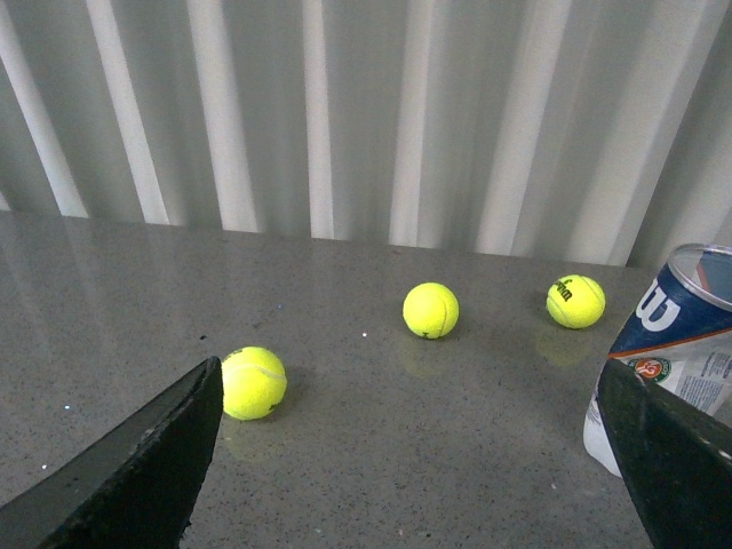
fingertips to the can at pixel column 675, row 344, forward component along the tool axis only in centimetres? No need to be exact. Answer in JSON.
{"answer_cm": 18}
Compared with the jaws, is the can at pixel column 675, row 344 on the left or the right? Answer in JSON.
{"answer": "right"}
